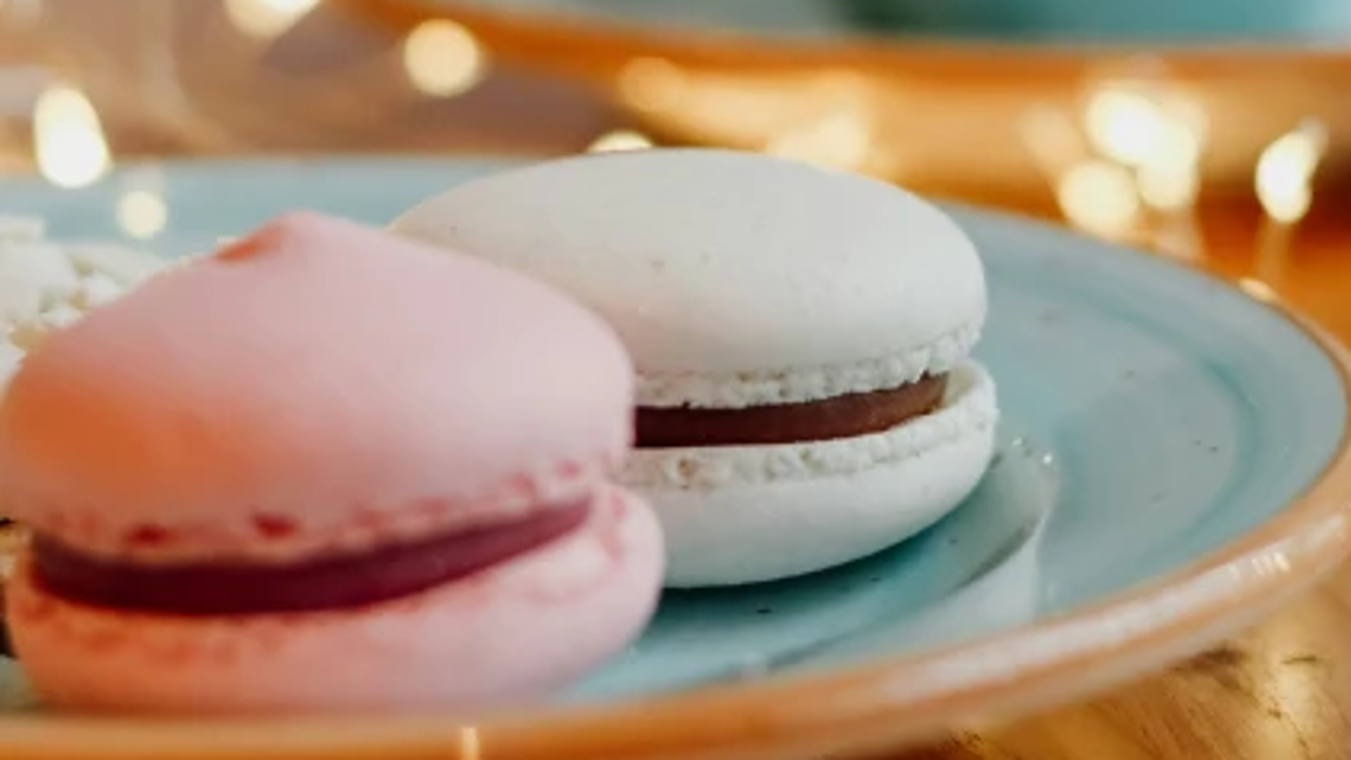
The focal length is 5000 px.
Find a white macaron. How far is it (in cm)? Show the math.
Pixel: (761, 346)
Edge pixels: (499, 174), (966, 493)
Apparent size = sqrt((966 - 499)^2 + (493 - 174)^2) = 566 px
Actual size: about 3.9 cm
Depth = focal length * actual size / apparent size = 5000 * 3.9 / 566 = 34.5 cm
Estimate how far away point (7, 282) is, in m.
0.351
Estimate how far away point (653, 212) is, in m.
0.345
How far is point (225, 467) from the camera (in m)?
0.310
